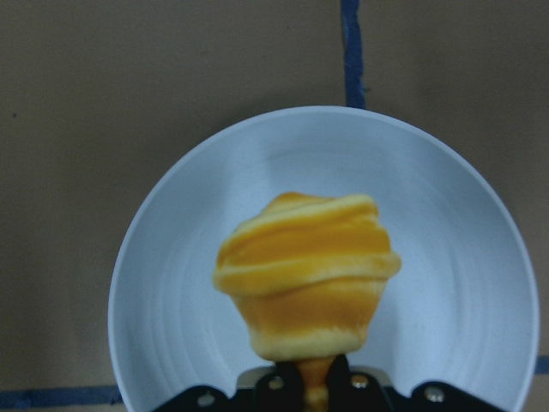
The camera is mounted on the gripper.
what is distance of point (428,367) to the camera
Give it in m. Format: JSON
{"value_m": 0.208}

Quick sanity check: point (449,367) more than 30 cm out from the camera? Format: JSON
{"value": false}

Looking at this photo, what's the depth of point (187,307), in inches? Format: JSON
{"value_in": 8.2}

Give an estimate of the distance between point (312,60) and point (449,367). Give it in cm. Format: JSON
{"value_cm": 17.5}

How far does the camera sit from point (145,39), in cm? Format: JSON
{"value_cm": 21.1}

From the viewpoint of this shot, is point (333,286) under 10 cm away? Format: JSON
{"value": false}

